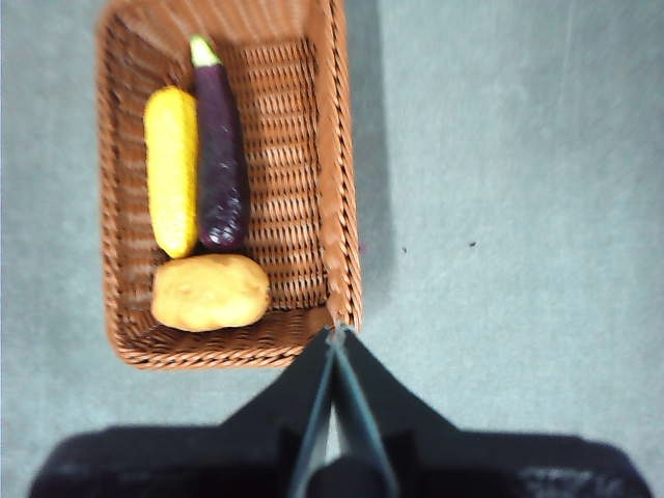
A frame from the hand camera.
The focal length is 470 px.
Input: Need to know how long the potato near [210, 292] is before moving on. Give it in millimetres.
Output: 82 mm.
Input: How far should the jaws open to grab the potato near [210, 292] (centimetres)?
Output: 5.4 cm.
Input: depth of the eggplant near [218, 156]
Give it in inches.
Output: 13.7 in.
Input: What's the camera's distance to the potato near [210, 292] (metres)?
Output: 0.323 m.
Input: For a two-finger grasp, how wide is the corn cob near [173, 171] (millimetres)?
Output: 37 mm.
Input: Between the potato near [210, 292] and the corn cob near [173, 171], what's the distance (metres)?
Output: 0.094 m.
